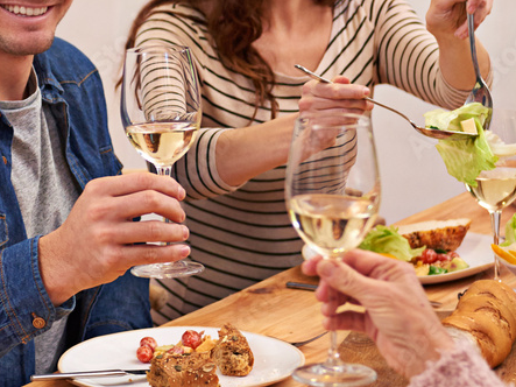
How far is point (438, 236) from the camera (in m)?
1.881
